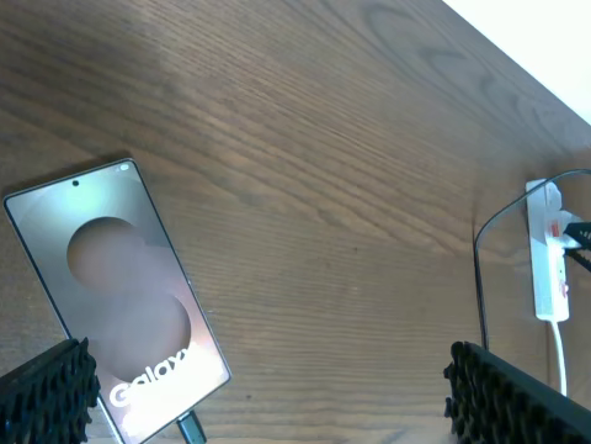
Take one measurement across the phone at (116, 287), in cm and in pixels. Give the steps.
Physical size: about 16.0 cm
Opposite edges: (66, 178), (177, 417)
Size in pixels = sqrt((177 - 66)^2 + (417 - 178)^2) = 264 px
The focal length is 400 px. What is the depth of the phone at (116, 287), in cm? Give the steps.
Distance from the camera = focal length * physical size / size in pixels = 400 * 16.0 / 264 = 24.2 cm
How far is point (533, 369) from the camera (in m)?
0.546
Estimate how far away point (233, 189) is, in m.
0.309
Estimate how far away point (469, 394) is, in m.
0.091
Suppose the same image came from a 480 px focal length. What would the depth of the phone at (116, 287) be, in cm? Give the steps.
Distance from the camera = focal length * physical size / size in pixels = 480 * 16.0 / 264 = 29.1 cm
